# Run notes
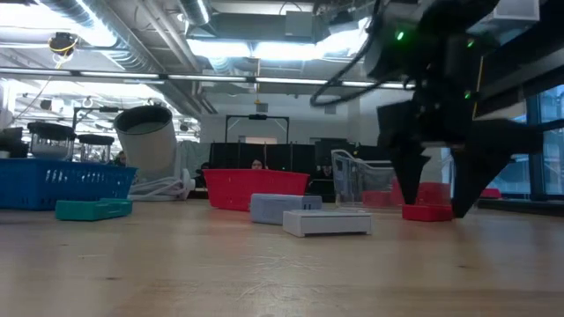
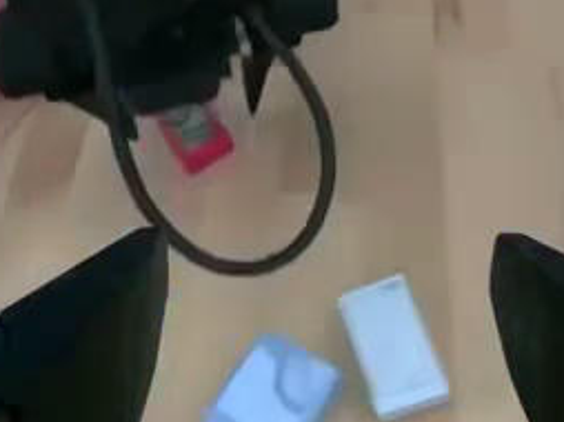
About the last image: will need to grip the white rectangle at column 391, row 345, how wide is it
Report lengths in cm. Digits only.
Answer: 3.7
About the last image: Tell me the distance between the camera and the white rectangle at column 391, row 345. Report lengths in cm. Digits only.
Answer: 34.2
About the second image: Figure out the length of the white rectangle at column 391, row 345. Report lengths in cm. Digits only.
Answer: 6.5
